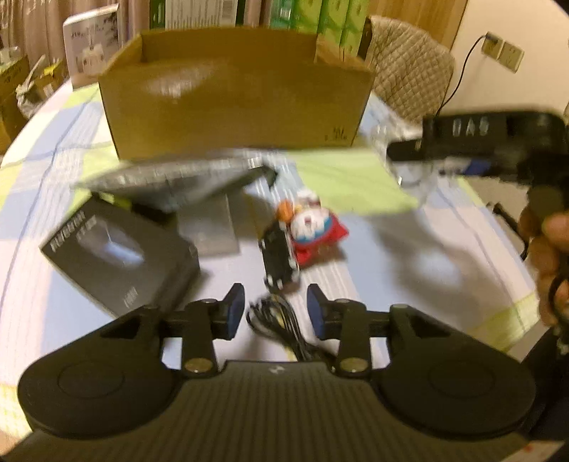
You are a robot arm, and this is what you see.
> Say which is nearer to the lens: the spot at pixel column 388, row 31 or the grey foil pouch near column 171, row 181.
the grey foil pouch near column 171, row 181
> Depth to the open cardboard box near column 235, row 96, please. (in centimeters)
around 27.0 cm
> Please report the distance between the lens and the black product box near column 121, row 252. (in centimeters)
around 17.0 cm
> Of the spot at pixel column 108, row 161 and the spot at pixel column 374, row 322, which sits deeper in the scene?
the spot at pixel column 108, row 161
